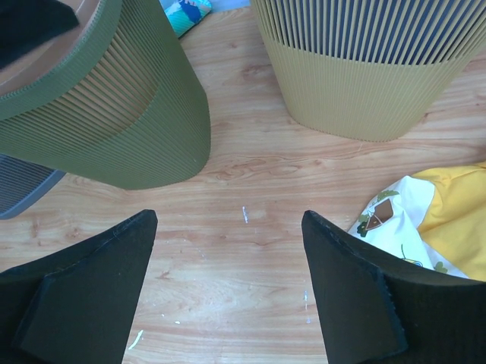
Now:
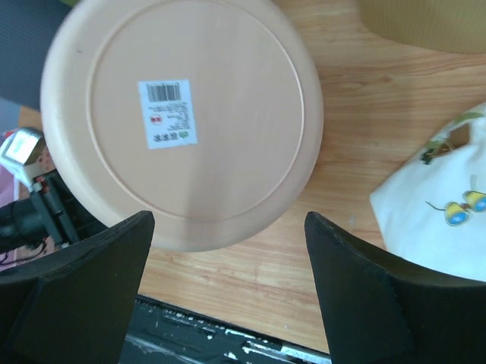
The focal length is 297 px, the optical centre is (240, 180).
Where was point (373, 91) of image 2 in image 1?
[307, 173]
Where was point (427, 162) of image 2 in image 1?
[363, 235]
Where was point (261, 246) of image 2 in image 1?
[219, 336]
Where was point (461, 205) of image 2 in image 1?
hidden
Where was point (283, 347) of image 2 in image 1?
out of view
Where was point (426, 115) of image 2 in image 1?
[354, 192]
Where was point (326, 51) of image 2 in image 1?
[263, 140]
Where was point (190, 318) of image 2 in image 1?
out of view
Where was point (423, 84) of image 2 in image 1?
[347, 166]
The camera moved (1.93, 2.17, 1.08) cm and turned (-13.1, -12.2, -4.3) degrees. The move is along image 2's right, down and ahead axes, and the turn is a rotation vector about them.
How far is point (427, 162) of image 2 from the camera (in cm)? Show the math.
Same point in image 1: (363, 235)
Lens distortion: small
With the camera's turn undone = (363, 235) rotated by (13.1, 12.2, 4.3) degrees = (439, 181)
Disparity in y = 181 - 162 = 19 px
Pixels from centre = 181 - 180 = 1 px
Depth = (focal length * move down - pixels from centre * move ahead) / disparity = (297 * 2.17 - 1 * 1.08) / 19 = (644.49 - 1.08) / 19 = 643.41 / 19 = 33.9 cm
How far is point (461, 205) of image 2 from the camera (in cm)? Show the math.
Same point in image 1: hidden, so can't triangulate
Depth ≈ 29.8 cm
